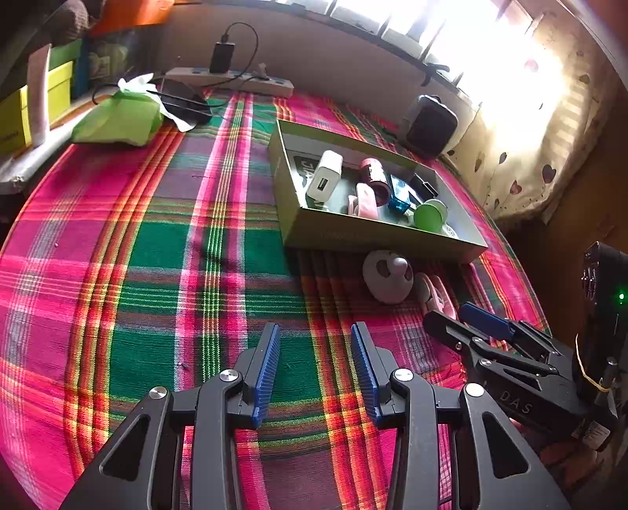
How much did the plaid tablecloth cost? Can't tell from the photo
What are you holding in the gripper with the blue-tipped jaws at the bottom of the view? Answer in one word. Nothing
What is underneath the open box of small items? A plaid cloth
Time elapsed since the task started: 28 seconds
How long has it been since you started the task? 28 seconds
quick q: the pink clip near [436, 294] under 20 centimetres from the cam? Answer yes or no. Yes
